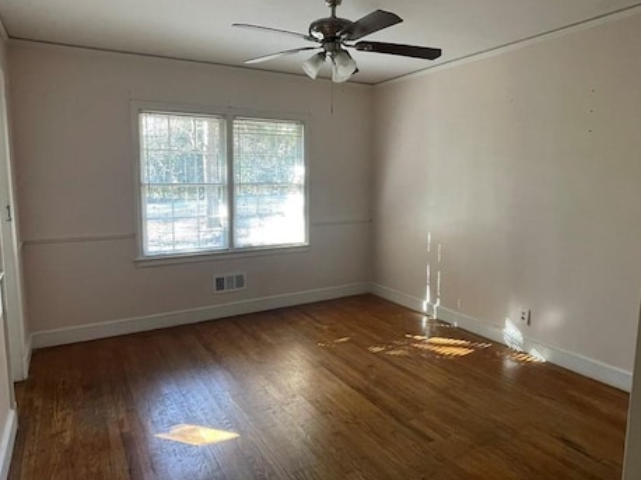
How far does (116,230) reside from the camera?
3977 mm

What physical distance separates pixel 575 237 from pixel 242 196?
301 cm

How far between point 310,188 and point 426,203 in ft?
4.18

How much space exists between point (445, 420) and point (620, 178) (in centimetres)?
199

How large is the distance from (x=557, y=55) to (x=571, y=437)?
2.61 meters

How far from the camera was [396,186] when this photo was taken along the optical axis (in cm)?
501

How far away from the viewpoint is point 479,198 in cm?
405

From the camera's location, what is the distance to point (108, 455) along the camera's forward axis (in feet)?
7.69

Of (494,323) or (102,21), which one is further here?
(494,323)

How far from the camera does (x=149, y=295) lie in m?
4.20

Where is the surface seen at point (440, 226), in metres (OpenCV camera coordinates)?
(1.20, -0.14, 4.49)

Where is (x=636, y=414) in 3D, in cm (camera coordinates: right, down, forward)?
(50, 28, 72)

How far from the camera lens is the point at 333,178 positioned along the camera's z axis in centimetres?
511

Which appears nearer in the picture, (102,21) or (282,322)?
(102,21)

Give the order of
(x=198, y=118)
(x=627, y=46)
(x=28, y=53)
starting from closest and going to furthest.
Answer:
(x=627, y=46)
(x=28, y=53)
(x=198, y=118)

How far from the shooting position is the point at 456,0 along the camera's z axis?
2.73 metres

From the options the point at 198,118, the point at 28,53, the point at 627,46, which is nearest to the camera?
the point at 627,46

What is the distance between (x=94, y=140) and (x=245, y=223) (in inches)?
63.0

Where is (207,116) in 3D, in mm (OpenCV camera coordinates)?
(-1093, -1195, 4267)

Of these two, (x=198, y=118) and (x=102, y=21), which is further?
(x=198, y=118)

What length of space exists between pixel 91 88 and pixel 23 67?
0.49 m

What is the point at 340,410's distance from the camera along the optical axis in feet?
9.21

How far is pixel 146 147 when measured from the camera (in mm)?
4039
